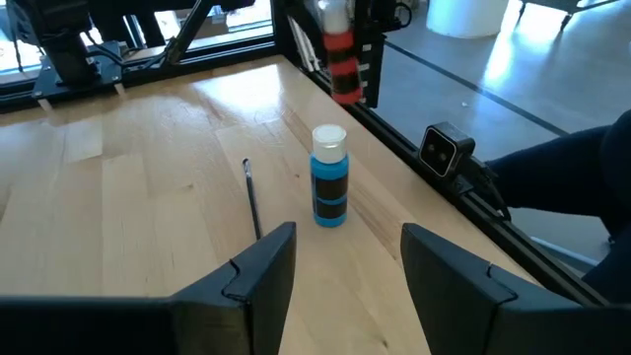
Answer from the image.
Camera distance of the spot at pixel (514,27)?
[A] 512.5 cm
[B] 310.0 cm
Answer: [B] 310.0 cm
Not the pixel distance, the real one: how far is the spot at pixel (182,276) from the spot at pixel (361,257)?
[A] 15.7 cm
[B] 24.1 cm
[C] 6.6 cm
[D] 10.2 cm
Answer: [A] 15.7 cm
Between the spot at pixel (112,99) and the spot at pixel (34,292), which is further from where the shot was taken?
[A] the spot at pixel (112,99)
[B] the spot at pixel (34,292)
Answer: [A] the spot at pixel (112,99)
